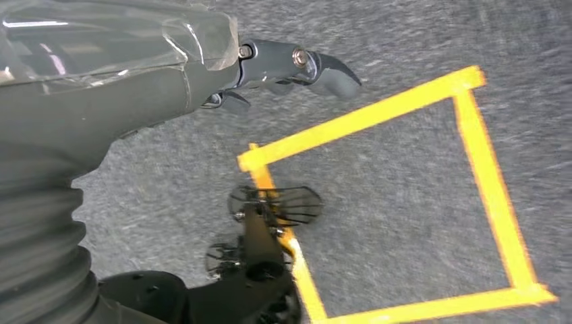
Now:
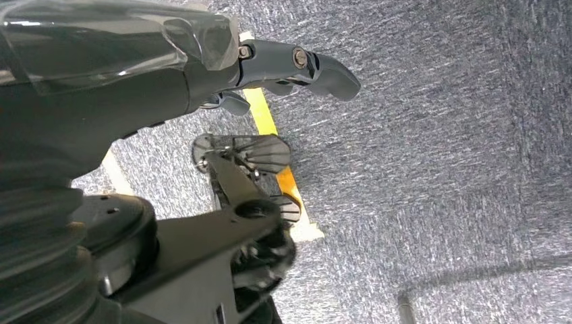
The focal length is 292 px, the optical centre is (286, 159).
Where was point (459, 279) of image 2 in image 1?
out of view
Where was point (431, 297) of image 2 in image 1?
out of view
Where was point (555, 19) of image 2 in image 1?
out of view
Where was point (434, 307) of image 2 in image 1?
out of view
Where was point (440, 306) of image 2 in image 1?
out of view
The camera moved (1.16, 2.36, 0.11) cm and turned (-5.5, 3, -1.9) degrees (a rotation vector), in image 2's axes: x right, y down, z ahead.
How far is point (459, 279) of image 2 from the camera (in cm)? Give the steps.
In image 1: out of view, so can't triangulate
Depth: about 23.6 cm
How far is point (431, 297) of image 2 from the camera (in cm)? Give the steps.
In image 1: out of view, so can't triangulate
Depth: about 24.1 cm
